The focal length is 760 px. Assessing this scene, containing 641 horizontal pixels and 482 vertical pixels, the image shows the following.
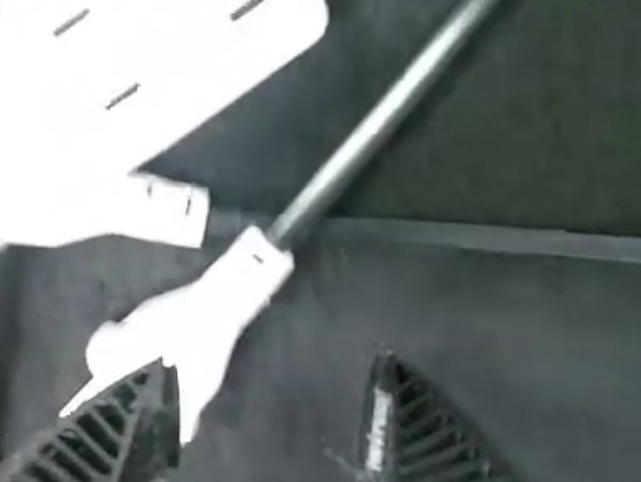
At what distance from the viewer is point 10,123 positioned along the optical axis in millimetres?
114

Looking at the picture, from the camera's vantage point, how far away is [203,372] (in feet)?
0.428

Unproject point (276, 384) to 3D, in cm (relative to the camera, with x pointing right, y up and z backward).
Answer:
(-0.8, -2.8, -14.7)

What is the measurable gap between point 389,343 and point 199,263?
3.9 cm

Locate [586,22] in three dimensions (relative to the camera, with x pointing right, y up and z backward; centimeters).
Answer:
(4.1, 3.4, -12.7)

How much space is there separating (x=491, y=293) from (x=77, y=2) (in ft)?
0.281

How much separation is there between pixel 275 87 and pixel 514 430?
80 mm

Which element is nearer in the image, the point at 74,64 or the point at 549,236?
the point at 74,64

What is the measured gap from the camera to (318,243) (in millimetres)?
138

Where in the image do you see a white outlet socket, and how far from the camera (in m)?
(136,19), 0.110 m

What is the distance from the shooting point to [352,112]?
131 millimetres

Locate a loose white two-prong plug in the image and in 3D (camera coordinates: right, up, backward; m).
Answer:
[193,320], at (-0.022, -0.014, -0.132)

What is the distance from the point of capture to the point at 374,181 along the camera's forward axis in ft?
0.442

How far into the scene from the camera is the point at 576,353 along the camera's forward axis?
0.479 ft

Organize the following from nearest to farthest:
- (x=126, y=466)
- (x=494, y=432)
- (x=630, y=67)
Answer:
(x=126, y=466) → (x=630, y=67) → (x=494, y=432)

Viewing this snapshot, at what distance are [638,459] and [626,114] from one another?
2.65 inches

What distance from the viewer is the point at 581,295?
14.2 cm

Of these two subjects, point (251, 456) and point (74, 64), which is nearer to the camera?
point (74, 64)

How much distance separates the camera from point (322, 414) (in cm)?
14.9
